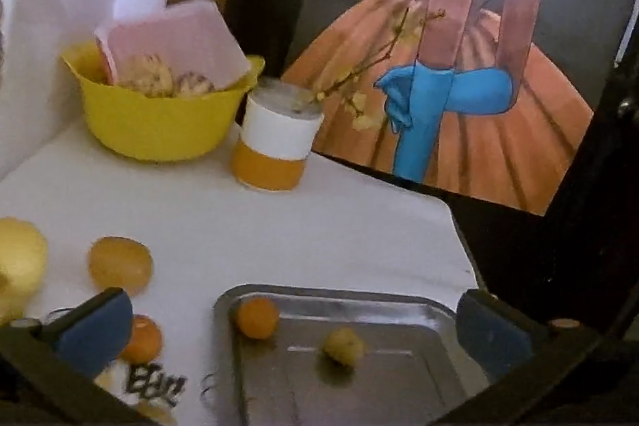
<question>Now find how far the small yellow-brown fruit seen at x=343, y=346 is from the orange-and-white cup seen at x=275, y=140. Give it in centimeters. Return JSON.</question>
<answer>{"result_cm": 24.2}</answer>
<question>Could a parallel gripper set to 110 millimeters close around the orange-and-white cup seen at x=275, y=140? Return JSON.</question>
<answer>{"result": true}</answer>
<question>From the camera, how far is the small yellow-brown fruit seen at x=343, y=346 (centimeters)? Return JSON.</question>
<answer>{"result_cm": 34.3}</answer>
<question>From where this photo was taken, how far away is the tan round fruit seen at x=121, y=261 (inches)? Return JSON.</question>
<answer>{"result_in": 13.0}</answer>
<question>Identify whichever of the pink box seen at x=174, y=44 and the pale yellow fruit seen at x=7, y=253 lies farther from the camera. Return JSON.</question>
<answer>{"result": "pink box"}</answer>
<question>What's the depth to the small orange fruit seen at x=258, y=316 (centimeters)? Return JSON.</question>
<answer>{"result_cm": 34.2}</answer>
